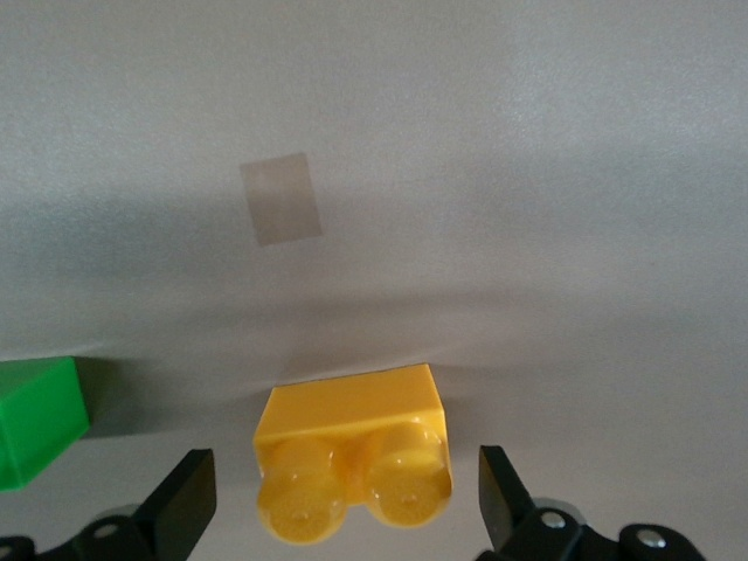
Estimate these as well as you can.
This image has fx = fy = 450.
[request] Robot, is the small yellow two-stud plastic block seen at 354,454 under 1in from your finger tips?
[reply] Yes
